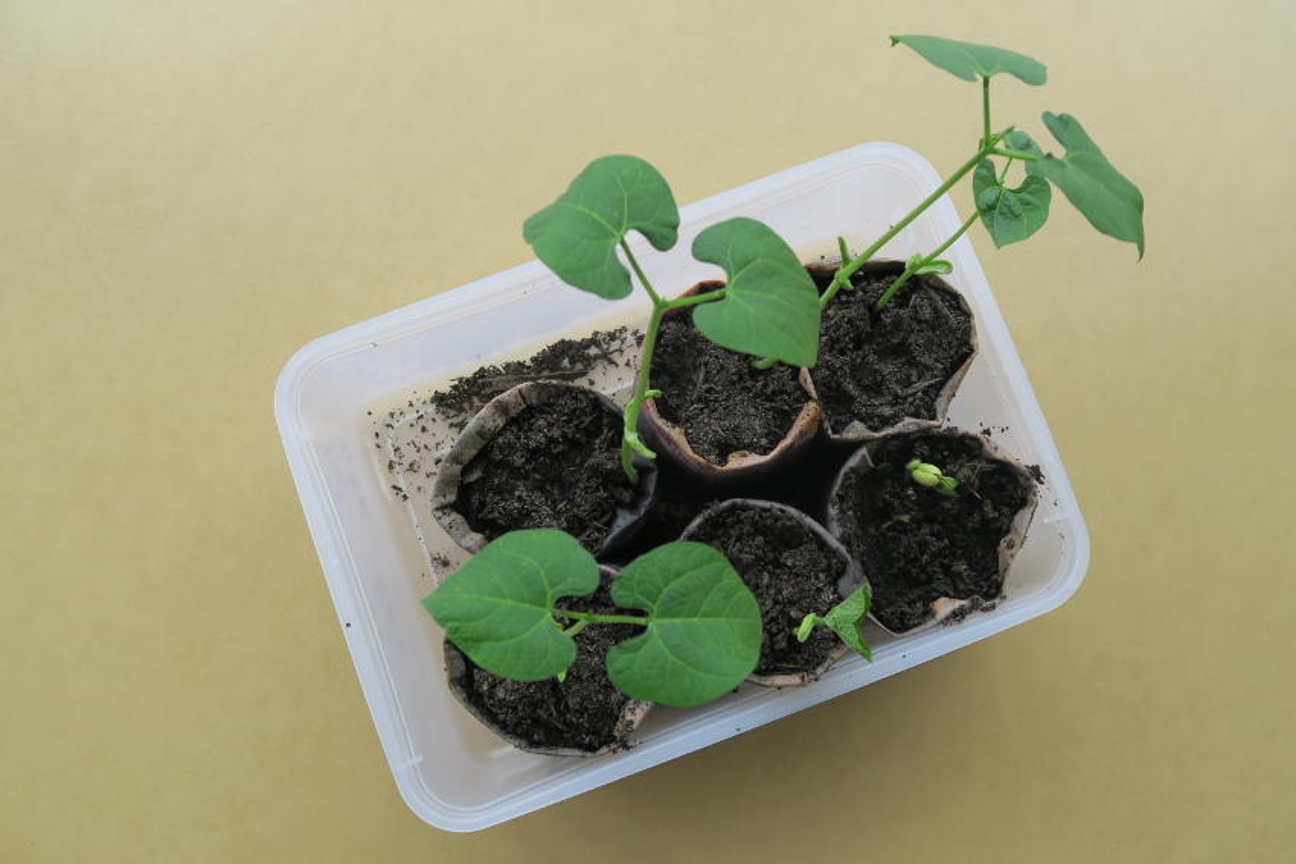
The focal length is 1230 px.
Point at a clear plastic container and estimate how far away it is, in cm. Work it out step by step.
Position in the image: (525, 320)
Opposite edges: (336, 595), (1000, 326)
Apparent span = √((1000 - 336)² + (595 - 326)²) = 716 px
True span ≈ 23.3 cm
Distance from the camera = focal length · true span / apparent span = 1230 · 23.3 / 716 = 40.0 cm
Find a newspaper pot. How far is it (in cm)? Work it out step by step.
Position in the image: (732, 460)
Opposite edges: (647, 401), (798, 454)
Apparent span = √((798 - 647)² + (454 - 401)²) = 160 px
True span ≈ 4.7 cm
Distance from the camera = focal length · true span / apparent span = 1230 · 4.7 / 160 = 36.1 cm
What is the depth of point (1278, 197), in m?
0.47
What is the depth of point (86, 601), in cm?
44.9
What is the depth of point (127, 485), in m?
0.46
